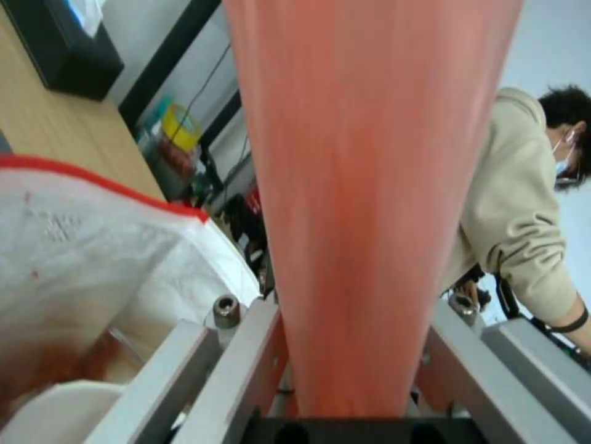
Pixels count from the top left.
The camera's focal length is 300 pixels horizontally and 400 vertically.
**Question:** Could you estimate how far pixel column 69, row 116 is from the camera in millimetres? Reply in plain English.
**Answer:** Estimated at 606 millimeters.

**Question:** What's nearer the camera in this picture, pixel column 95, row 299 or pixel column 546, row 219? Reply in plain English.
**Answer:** That's pixel column 95, row 299.

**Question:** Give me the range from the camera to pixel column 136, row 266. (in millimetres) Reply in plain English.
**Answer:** The depth is 292 millimeters.

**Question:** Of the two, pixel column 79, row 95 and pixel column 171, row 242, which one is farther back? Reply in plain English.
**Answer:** That would be pixel column 79, row 95.

